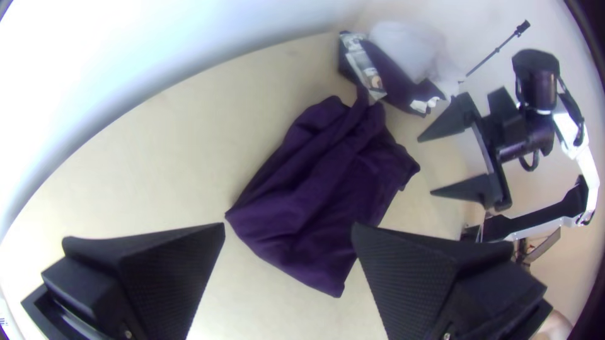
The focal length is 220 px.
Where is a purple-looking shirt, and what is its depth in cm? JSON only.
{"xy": [321, 189], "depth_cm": 26.3}
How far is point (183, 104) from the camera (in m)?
0.317
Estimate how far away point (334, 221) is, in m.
0.267
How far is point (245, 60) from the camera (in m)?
0.387
